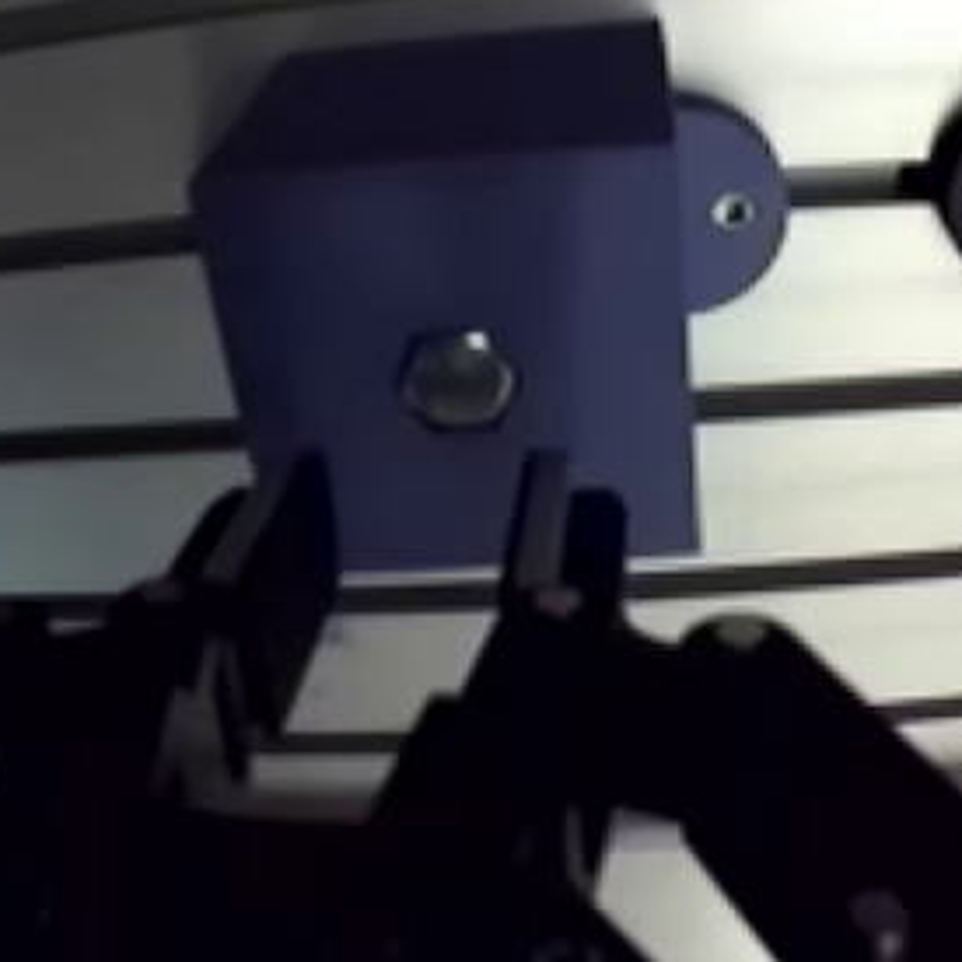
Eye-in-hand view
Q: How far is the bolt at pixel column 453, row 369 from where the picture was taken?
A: 208 mm from the camera.
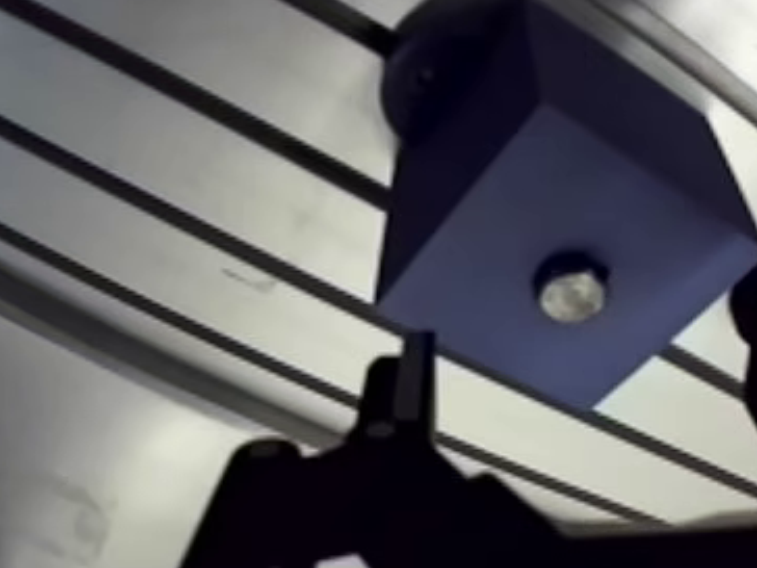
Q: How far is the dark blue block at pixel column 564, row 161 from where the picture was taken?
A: 179 mm from the camera.
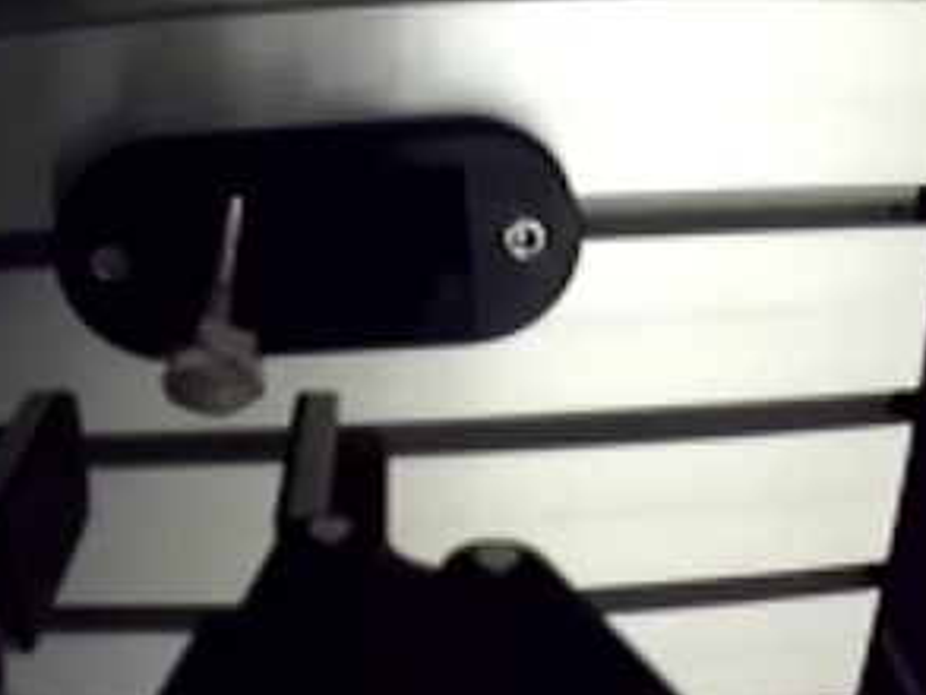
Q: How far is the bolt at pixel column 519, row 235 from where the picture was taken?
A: 230 mm from the camera.
